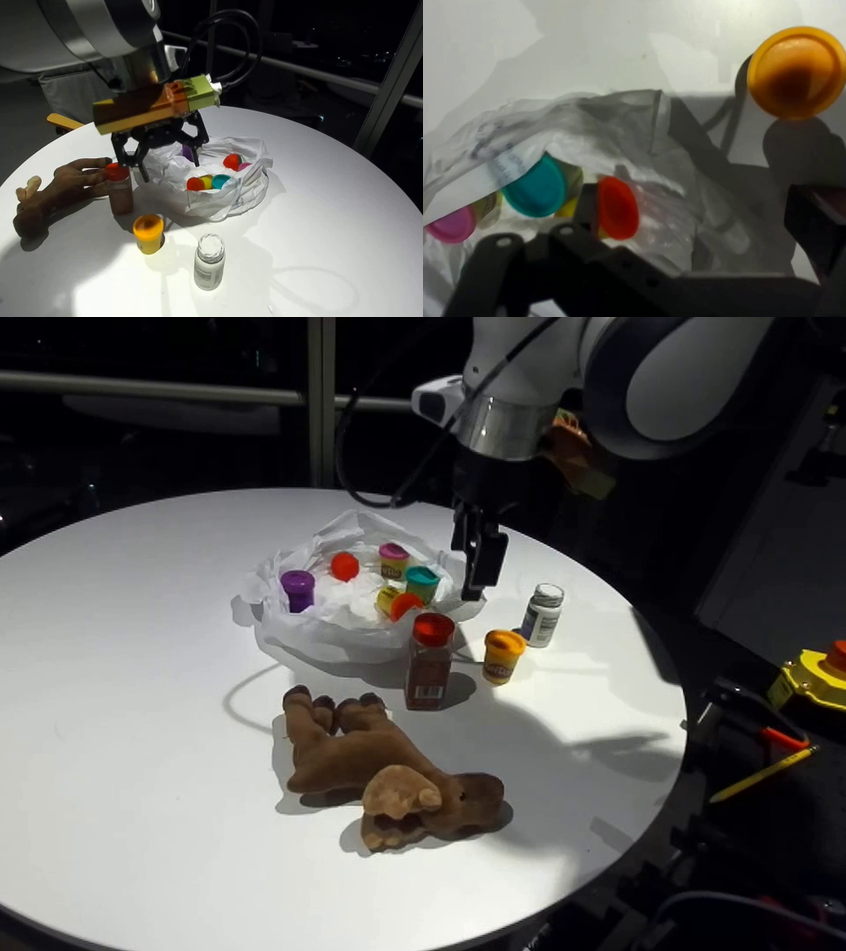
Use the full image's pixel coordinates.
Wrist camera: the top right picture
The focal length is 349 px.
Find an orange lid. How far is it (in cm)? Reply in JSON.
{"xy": [798, 72], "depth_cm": 19.5}
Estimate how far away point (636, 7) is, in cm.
25.4
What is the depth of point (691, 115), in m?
0.27
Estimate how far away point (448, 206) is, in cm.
25.1
